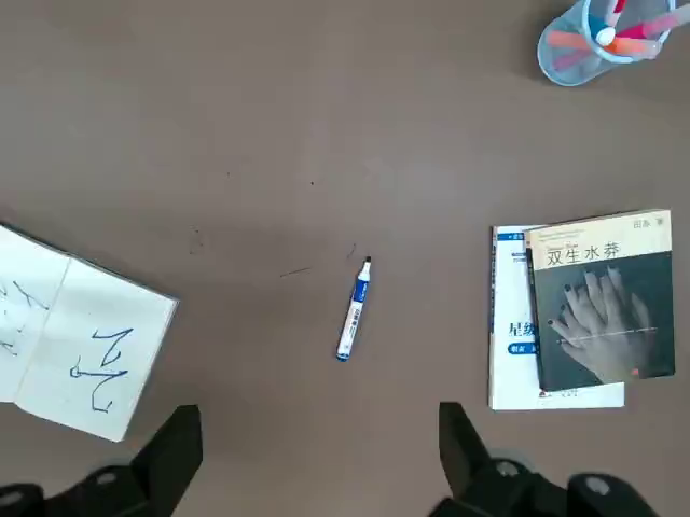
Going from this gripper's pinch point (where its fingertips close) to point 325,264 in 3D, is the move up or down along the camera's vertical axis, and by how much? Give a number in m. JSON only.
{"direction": "up", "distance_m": 0.050}

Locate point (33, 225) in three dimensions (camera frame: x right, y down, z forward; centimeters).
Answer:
(-39.2, -4.4, 52.0)

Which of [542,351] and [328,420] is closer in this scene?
[542,351]

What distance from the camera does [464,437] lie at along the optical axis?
0.112m

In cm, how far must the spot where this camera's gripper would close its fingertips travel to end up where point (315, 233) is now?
37.8

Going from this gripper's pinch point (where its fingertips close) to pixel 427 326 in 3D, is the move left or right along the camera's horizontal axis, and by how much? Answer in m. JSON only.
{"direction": "right", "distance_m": 0.113}

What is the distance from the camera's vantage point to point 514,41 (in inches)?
19.50

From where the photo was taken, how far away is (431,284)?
53.0 cm

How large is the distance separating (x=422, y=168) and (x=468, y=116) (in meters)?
0.083

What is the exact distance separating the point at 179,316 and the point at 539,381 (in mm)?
467

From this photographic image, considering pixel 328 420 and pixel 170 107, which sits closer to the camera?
pixel 170 107

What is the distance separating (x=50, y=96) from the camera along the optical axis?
0.501 m

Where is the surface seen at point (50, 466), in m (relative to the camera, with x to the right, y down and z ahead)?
(-0.398, 0.278, 0.557)

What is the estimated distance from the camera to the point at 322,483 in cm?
56.0

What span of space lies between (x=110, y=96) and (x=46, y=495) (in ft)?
1.756

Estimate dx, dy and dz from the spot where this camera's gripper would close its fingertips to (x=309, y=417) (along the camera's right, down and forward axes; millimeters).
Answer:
(-39, 153, 394)

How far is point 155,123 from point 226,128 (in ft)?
0.285

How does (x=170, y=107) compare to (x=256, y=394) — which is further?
(x=256, y=394)

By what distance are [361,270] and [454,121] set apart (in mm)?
215

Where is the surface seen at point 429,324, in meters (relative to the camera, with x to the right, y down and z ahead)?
(0.107, 0.083, 0.536)

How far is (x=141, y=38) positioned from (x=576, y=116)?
0.532 meters

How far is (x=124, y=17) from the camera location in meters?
0.491

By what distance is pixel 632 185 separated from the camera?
0.515 metres

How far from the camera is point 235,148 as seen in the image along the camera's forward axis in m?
0.509

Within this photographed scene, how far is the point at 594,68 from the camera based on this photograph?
0.456 meters
